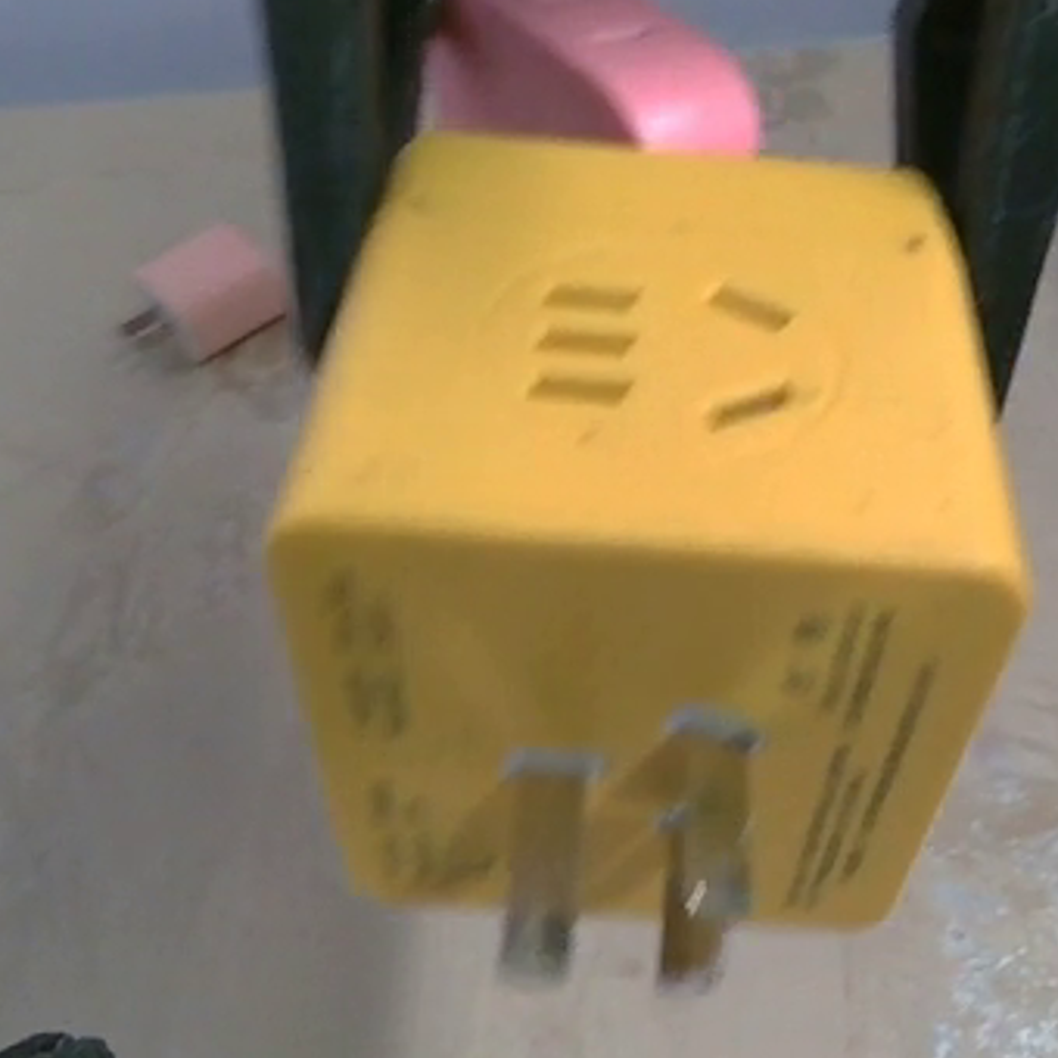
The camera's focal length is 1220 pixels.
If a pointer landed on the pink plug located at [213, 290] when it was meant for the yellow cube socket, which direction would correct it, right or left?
right
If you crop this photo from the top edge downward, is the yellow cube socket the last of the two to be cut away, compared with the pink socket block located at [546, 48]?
yes
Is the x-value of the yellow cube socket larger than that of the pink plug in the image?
yes
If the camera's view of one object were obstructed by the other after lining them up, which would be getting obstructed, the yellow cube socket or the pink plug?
the pink plug
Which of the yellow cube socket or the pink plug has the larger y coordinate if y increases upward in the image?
the pink plug
